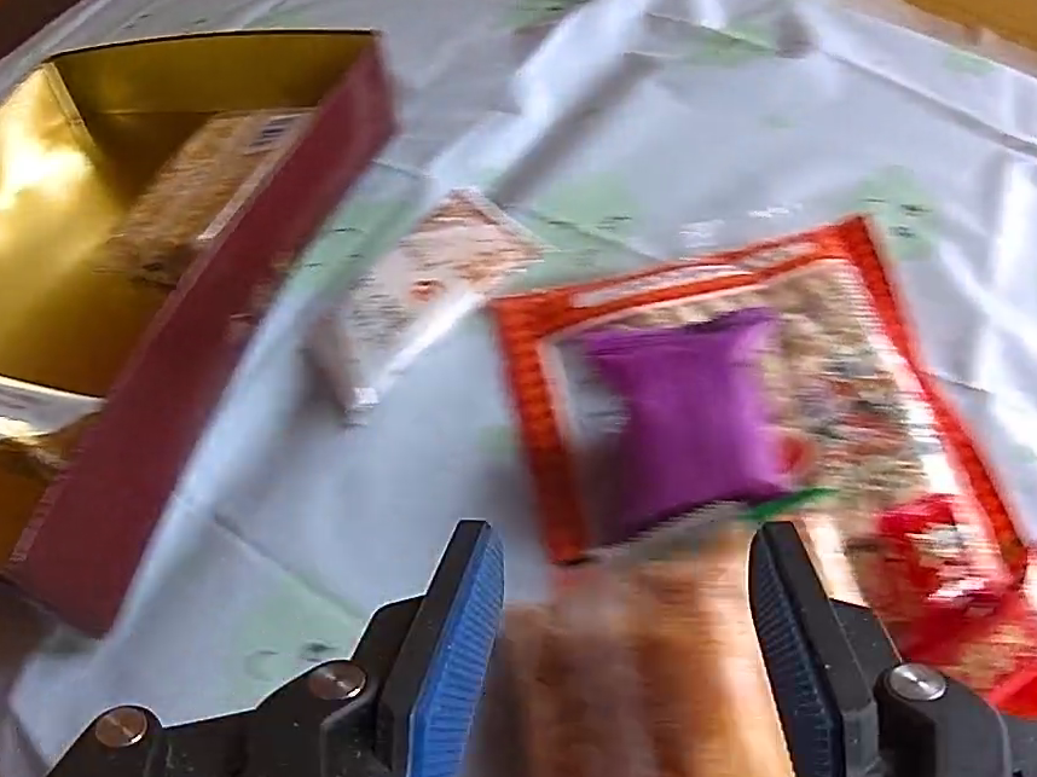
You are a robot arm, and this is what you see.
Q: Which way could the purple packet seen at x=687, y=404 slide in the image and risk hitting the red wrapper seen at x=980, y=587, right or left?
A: right
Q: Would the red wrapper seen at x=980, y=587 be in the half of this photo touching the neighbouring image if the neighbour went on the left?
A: no
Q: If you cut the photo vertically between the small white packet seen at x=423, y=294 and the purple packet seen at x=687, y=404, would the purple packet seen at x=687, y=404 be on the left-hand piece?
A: no
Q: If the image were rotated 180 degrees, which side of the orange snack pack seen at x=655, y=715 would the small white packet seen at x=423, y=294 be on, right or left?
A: right
